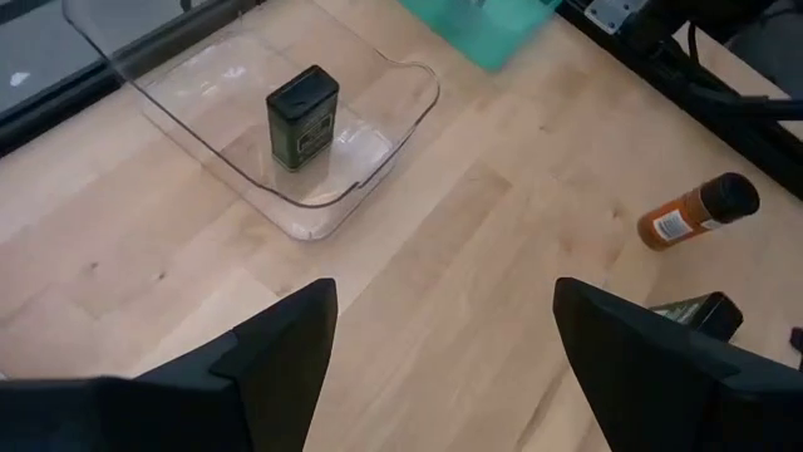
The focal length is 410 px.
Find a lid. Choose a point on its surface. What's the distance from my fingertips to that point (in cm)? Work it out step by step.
Where the fingertips would meet: pixel (442, 301), depth ≈ 11.0 cm
Lid: pixel (729, 193), depth ≈ 37.4 cm
Forward = object depth − fingertip depth = 37.4 − 11.0 = 26.4 cm
Right of the fingertips ≈ 29.2 cm
Down from the fingertips ≈ -5.3 cm
Total distance = √(forward² + right² + down²) = √(26.4² + 29.2² + (-5.3)²) = 39.7 cm
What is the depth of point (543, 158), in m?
0.473
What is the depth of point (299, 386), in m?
0.081
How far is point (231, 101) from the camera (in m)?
0.405
